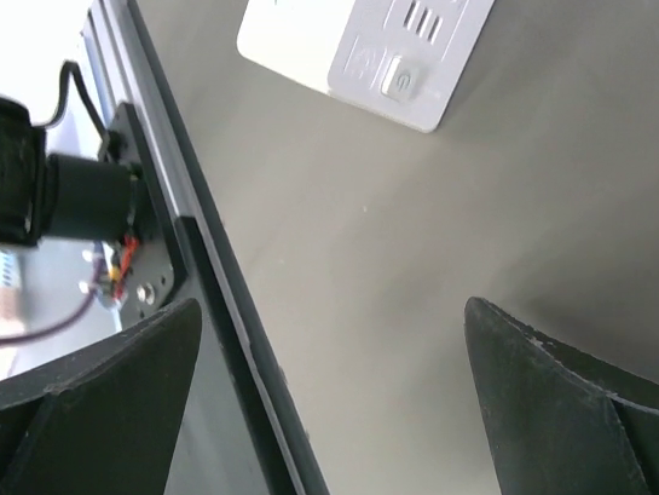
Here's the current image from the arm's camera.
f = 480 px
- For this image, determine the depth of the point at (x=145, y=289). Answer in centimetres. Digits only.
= 33.6
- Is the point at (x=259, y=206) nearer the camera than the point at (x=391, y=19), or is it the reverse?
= point at (x=391, y=19)
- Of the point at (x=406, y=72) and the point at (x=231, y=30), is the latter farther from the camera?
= yep
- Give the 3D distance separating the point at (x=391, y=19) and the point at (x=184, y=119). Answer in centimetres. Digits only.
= 23.9
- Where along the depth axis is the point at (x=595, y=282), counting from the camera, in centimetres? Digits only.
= 13.5
